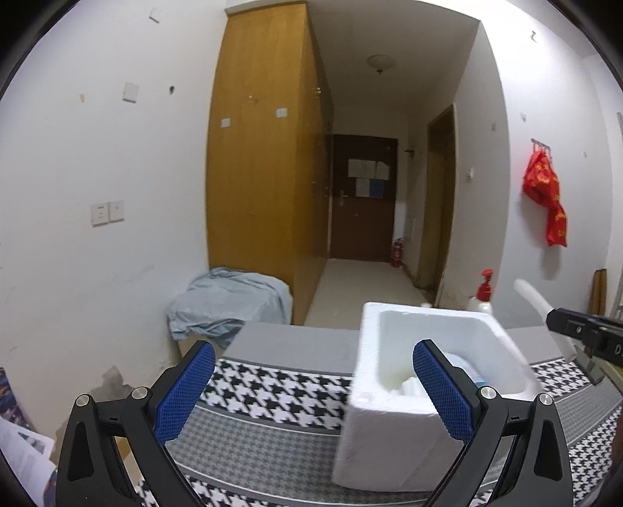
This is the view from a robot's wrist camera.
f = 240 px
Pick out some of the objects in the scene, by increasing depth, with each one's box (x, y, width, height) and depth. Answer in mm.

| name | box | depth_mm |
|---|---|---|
| white styrofoam box | [333, 303, 209, 188] | 141 |
| white wall socket | [108, 200, 16, 22] | 700 |
| grey cloth | [167, 267, 125, 81] | 1126 |
| wooden wardrobe | [206, 3, 127, 322] | 1281 |
| brown door | [415, 106, 41, 195] | 2486 |
| white paper sheet | [375, 161, 15, 20] | 3460 |
| white paper sheet | [348, 159, 29, 20] | 3505 |
| white paper sheet | [355, 178, 15, 19] | 3575 |
| red fire extinguisher | [391, 238, 12, 30] | 3613 |
| brown door | [330, 135, 68, 127] | 3655 |

